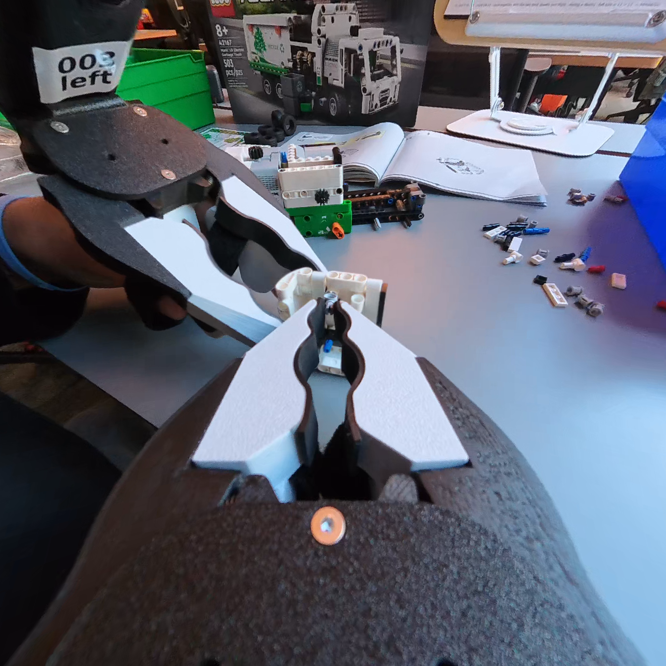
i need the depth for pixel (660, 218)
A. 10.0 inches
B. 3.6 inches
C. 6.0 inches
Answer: A. 10.0 inches
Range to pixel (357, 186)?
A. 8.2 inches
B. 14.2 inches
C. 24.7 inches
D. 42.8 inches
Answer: B. 14.2 inches
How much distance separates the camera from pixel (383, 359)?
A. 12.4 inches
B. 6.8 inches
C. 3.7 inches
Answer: C. 3.7 inches
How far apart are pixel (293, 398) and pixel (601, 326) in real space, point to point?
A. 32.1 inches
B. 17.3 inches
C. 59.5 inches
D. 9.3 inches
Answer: D. 9.3 inches
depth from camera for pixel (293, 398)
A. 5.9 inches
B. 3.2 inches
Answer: B. 3.2 inches
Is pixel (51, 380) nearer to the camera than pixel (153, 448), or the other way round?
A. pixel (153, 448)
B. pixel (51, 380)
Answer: A. pixel (153, 448)
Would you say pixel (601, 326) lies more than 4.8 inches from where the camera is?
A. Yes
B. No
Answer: A. Yes
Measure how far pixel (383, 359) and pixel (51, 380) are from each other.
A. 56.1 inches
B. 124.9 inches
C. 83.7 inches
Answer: A. 56.1 inches
